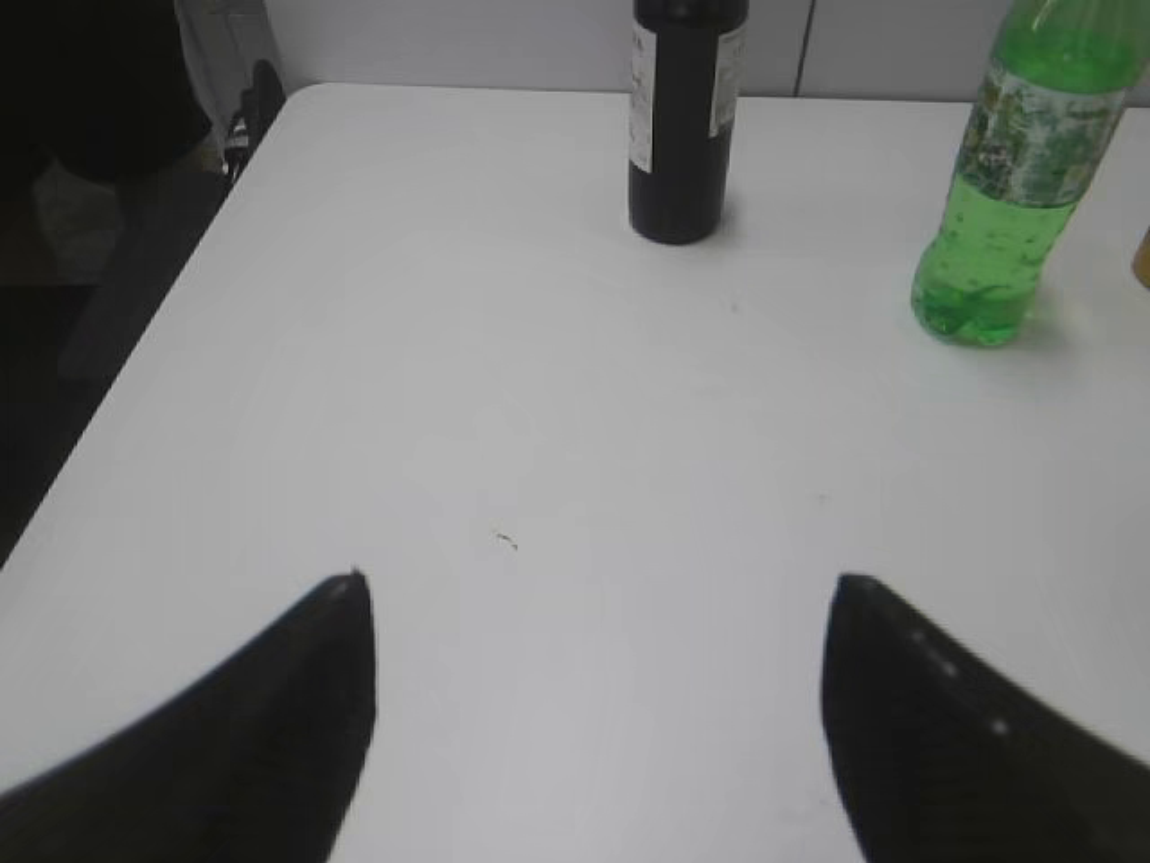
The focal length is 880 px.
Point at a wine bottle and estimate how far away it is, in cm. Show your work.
Position in the image: (689, 40)
Endpoints: (630, 120), (731, 122)
Span in the image = sqrt((731 - 630)**2 + (122 - 120)**2) = 101 px
Actual span ~ 5.4 cm
Depth = focal length * actual span / span in the image = 880 * 5.4 / 101 = 47.0 cm
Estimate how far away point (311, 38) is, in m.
0.63
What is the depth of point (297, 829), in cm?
9.3
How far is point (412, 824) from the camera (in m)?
0.30
